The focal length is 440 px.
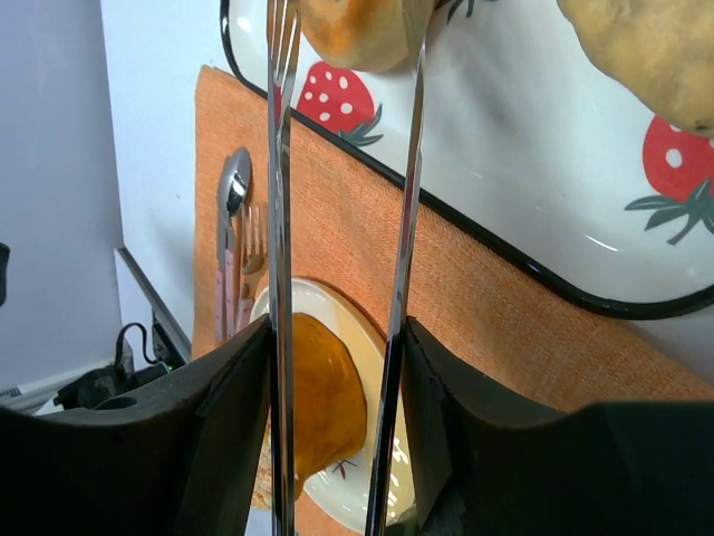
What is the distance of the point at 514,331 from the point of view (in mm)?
191

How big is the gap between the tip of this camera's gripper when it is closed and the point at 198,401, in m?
0.075

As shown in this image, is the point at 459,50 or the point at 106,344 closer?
the point at 459,50

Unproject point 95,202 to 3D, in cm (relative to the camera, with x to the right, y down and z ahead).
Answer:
(-45.0, -12.4, 74.4)

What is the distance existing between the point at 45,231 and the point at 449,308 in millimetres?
761

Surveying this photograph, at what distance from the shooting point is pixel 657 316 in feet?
0.508

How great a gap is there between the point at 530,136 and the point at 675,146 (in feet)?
0.175

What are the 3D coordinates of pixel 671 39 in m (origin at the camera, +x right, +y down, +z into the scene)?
(0.080, -0.060, 0.110)

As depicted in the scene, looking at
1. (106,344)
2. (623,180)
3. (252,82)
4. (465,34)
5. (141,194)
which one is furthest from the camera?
(106,344)

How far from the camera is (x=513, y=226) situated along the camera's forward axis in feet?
0.650

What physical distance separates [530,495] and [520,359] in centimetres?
15.7

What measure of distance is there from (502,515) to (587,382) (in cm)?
13.7

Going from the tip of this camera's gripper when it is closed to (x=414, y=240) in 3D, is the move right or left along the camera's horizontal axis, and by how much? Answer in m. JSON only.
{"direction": "right", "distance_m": 0.036}

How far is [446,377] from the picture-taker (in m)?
0.091

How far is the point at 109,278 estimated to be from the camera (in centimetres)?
84.2

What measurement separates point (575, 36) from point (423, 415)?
0.503ft

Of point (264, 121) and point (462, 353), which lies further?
point (264, 121)

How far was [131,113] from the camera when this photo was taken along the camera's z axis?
1.927 ft

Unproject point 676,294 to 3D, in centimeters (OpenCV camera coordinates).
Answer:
(11.3, 0.7, 15.3)

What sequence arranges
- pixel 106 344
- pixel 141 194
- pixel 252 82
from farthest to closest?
pixel 106 344, pixel 141 194, pixel 252 82

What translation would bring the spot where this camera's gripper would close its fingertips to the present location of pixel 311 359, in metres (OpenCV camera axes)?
(-0.025, 0.040, 0.147)

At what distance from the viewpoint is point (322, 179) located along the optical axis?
0.284 m

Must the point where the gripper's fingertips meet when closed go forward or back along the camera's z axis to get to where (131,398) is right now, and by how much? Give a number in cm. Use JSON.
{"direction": "back", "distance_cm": 7.1}

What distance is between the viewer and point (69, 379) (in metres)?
0.895

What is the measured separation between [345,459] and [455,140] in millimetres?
237

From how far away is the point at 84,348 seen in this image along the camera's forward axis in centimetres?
89.5
